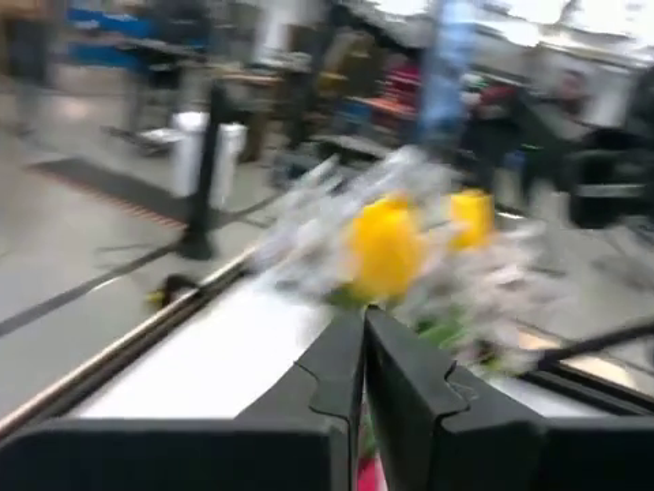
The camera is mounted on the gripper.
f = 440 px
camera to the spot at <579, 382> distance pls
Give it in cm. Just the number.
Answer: 72.8
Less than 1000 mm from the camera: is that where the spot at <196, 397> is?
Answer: Yes
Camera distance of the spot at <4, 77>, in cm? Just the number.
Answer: 371.2
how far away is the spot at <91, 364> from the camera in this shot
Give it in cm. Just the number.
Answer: 50.0
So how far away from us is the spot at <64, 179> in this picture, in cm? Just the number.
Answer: 316.1
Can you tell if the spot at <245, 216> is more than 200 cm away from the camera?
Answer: Yes
